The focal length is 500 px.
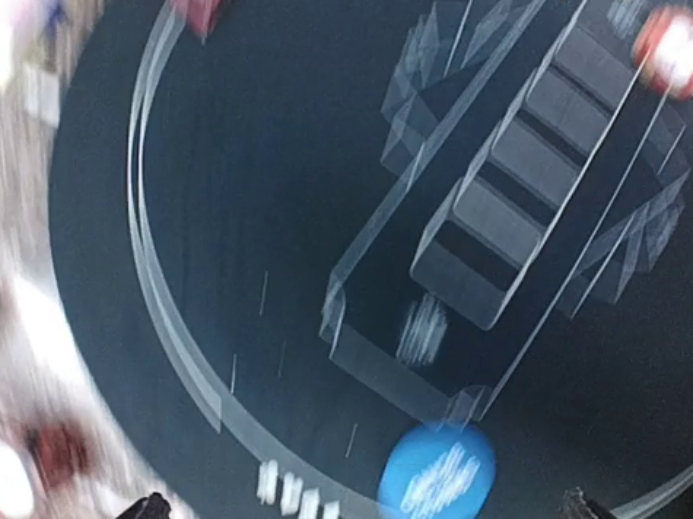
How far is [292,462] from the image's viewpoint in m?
0.200

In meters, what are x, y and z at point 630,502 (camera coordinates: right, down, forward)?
(0.143, 0.122, 0.203)

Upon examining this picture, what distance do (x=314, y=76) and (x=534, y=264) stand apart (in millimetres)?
129

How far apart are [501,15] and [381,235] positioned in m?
0.129

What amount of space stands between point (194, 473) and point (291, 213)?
4.74 inches

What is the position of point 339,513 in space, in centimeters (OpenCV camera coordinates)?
(-0.4, 11.0, 19.8)

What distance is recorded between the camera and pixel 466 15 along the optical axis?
0.221 metres

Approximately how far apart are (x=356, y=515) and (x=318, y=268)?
109 millimetres

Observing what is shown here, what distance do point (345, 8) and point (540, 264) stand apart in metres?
0.151

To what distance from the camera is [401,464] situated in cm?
19.7

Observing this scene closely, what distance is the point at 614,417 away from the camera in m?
0.206

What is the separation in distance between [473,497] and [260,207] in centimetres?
15.6

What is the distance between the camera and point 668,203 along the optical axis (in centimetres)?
21.8

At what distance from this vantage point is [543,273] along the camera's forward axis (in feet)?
0.693

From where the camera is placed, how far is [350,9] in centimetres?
21.9

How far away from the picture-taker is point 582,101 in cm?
22.0

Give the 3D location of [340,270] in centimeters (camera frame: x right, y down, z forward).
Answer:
(-0.2, 0.5, 20.8)

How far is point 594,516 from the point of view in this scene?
7.5 cm
